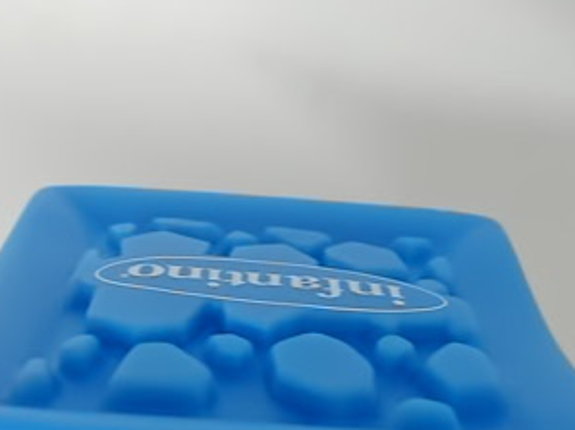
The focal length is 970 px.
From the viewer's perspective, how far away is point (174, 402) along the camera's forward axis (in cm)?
7.6

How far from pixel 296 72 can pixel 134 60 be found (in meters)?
0.033

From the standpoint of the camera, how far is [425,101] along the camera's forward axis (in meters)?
0.199

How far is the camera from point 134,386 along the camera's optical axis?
0.076 metres

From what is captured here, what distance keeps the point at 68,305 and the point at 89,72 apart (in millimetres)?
115

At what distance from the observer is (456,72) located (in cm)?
19.7

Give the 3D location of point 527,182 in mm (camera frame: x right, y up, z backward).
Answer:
(50, 7, -205)

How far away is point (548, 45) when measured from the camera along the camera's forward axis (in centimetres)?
19.6

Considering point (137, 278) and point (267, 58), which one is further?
point (267, 58)

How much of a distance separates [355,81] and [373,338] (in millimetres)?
116

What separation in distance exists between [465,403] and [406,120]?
125mm

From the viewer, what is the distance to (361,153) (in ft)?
0.663

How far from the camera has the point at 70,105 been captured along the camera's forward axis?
0.198m

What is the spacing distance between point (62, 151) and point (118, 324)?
0.407 ft

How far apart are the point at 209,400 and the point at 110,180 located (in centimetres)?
13.1

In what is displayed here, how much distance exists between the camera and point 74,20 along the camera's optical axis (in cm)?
19.2

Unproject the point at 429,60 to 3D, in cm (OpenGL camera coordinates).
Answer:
(2.9, 3.1, -19.6)

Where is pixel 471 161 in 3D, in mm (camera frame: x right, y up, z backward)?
(38, 11, -203)

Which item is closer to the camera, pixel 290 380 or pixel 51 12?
pixel 290 380

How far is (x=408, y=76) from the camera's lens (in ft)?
0.647
